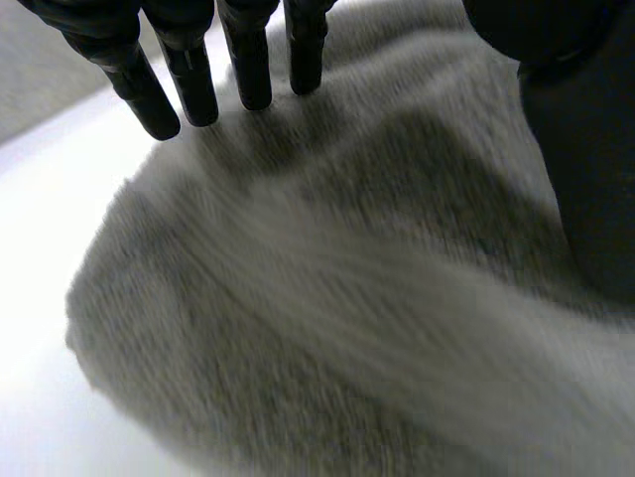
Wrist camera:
[INFO] more remote of the surface at (76,120) and the surface at (32,182): surface at (76,120)
[INFO] which farther the surface at (59,152) or the surface at (64,54): surface at (64,54)
[INFO] Distance (the surface at (52,96), the surface at (105,105)) (millimeters): 128
